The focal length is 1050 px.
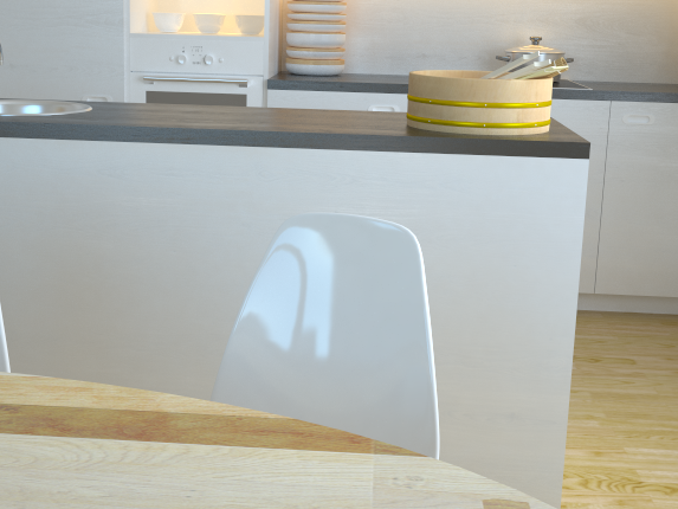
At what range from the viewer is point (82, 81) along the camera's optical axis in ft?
14.2

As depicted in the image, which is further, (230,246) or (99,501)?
(230,246)

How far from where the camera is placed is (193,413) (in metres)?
1.37

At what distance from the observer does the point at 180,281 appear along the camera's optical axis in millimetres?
2641

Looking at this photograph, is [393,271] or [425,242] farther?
[425,242]

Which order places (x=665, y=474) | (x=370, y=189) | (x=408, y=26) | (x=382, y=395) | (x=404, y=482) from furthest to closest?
1. (x=408, y=26)
2. (x=665, y=474)
3. (x=370, y=189)
4. (x=382, y=395)
5. (x=404, y=482)

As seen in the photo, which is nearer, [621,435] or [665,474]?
[665,474]

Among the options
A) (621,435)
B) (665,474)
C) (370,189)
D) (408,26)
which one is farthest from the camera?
(408,26)

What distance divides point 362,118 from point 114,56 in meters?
1.79

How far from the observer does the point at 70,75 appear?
4.33m

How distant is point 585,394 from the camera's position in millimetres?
3560

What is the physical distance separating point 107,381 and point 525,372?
3.52 feet

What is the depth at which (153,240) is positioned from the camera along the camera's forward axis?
262cm

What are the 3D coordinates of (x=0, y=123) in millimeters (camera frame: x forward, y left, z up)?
(2568, 840, 325)

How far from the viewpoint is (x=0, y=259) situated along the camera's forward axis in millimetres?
2648

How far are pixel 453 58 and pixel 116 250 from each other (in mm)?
2613

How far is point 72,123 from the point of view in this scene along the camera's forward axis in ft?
8.42

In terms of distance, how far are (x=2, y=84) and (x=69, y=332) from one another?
203cm

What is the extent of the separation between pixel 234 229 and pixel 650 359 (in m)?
2.00

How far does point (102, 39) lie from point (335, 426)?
2.92 metres

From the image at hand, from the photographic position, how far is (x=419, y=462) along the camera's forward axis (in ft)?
4.10

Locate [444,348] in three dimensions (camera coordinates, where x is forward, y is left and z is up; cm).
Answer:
(265, -26, -24)

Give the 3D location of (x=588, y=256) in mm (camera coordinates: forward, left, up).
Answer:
(4417, -1043, -6)
